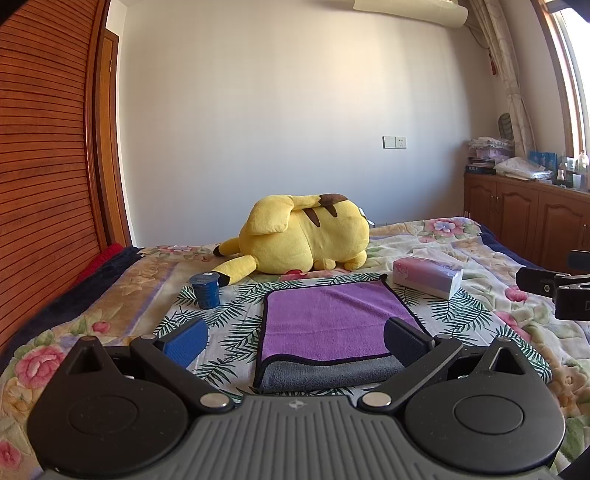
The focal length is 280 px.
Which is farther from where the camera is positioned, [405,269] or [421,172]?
[421,172]

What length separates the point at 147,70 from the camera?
1323 mm

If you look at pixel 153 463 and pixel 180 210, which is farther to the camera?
pixel 180 210

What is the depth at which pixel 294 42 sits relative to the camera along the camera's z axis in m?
1.339

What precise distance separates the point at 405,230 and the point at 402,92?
1.103m

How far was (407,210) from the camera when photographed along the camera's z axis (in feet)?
5.612

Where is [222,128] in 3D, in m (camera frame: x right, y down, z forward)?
(-0.460, -0.781, 1.508)

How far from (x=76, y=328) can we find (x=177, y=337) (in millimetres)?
510

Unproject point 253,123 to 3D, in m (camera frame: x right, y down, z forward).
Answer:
(-0.270, -0.798, 1.510)

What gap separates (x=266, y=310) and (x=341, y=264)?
1.084 ft

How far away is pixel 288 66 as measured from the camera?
4.582 ft

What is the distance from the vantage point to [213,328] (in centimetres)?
47.1

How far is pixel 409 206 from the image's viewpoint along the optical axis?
1702 millimetres

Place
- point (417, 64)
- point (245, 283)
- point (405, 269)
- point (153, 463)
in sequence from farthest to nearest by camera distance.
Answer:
point (417, 64) → point (245, 283) → point (405, 269) → point (153, 463)

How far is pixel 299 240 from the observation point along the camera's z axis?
0.722 meters

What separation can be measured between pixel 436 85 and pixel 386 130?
551 millimetres

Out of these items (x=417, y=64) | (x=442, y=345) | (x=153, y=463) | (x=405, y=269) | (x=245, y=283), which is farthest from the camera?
(x=417, y=64)

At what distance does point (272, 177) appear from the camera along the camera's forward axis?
1625 mm

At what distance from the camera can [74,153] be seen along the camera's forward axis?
582 millimetres

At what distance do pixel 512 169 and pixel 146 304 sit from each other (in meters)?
1.782

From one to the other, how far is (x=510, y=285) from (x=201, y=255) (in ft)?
3.130

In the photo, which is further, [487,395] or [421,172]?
[421,172]

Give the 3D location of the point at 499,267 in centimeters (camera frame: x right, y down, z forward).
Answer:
(59.0, 3.3, 64.7)
